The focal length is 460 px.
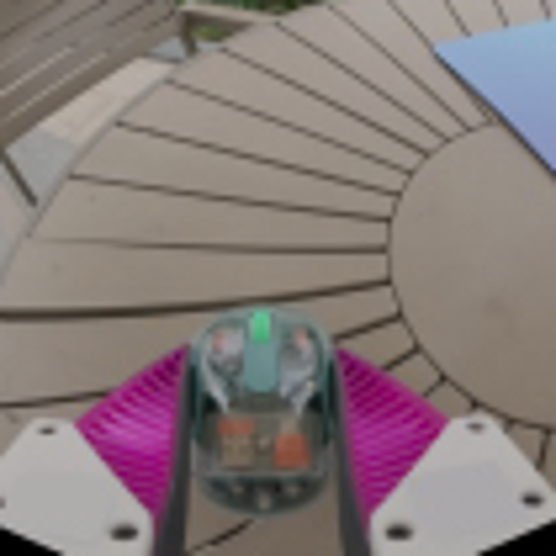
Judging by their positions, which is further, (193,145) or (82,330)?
(193,145)

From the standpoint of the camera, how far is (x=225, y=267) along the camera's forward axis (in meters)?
0.294

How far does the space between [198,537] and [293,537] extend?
46 mm

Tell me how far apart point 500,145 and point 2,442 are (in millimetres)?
402

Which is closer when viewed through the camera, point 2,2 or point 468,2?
point 468,2

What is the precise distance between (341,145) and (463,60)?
0.157 meters

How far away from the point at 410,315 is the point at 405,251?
44 mm

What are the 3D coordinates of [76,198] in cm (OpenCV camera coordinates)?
(-16.6, -6.0, 35.4)

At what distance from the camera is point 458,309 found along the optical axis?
25.0 cm

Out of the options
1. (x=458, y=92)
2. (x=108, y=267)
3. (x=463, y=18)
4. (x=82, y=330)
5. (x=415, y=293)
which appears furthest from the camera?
(x=463, y=18)

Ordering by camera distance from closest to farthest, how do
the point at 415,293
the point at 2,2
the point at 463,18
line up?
1. the point at 415,293
2. the point at 463,18
3. the point at 2,2

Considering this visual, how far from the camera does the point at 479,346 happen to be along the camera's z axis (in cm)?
23.5

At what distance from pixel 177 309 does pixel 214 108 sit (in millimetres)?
202

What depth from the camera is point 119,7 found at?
75.2 cm

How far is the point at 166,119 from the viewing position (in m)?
0.394

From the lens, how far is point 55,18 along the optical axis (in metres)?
0.692

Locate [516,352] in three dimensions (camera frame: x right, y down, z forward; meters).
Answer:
(0.129, 0.046, 0.229)

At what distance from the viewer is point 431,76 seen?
0.370 meters

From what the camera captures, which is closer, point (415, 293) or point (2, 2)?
point (415, 293)

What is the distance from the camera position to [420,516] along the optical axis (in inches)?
3.01

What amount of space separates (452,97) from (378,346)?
231 mm

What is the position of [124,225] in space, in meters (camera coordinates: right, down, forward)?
(-0.113, -0.036, 0.328)

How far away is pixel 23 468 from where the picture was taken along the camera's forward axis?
84mm
